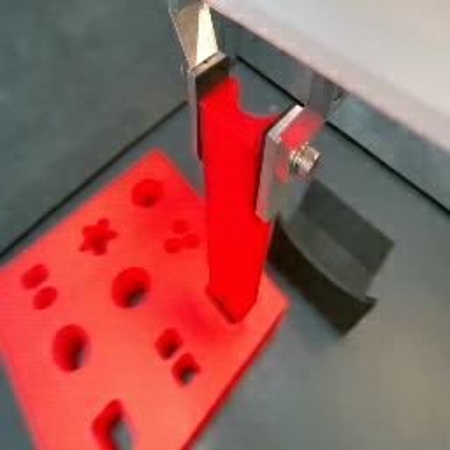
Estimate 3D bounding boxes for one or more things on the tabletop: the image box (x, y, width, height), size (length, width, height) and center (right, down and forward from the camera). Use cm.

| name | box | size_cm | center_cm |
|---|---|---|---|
| black curved block | [269, 181, 123, 153] | [11.4, 10.9, 6.3] | [13.0, 1.9, 33.7] |

